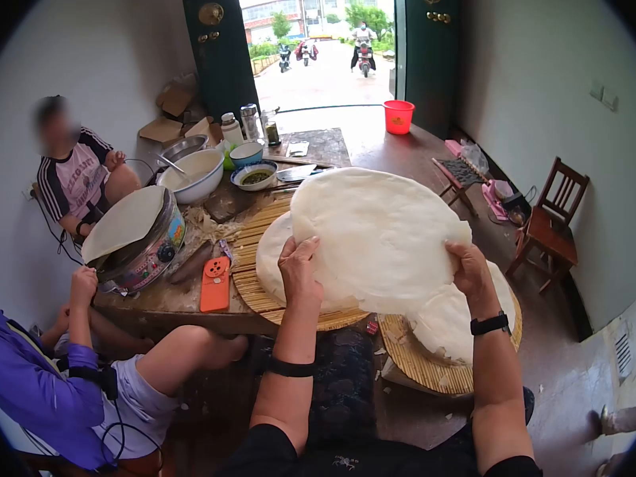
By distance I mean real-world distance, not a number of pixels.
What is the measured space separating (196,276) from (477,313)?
65.9cm

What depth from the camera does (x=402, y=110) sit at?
1.792 metres

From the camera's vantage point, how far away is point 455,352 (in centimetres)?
50.5

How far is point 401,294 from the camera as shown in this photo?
0.374m

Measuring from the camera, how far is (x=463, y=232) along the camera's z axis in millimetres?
423

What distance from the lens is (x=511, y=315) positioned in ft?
1.656

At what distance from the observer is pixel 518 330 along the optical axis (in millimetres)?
539

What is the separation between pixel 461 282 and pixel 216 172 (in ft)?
2.864

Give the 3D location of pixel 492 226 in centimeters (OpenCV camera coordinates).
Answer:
(99.9, -7.0, 114.4)

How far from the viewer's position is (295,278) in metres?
0.347

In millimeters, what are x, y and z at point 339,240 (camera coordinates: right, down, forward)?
(37, 4, 413)

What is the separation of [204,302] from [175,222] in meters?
0.263

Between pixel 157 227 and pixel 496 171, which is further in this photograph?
pixel 496 171

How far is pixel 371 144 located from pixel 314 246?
1.818m

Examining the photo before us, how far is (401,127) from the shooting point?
187.8 cm

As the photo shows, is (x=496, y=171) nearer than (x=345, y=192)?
No

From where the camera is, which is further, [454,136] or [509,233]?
[454,136]

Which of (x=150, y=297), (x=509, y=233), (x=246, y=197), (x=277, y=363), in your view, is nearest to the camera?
(x=277, y=363)

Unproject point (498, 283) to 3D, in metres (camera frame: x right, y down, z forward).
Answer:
(0.525, 0.130, 0.562)

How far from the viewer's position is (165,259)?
1.908ft

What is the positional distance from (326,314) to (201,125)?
6.870 ft

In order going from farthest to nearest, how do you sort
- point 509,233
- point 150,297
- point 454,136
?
point 454,136 > point 509,233 > point 150,297

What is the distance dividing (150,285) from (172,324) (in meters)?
0.161
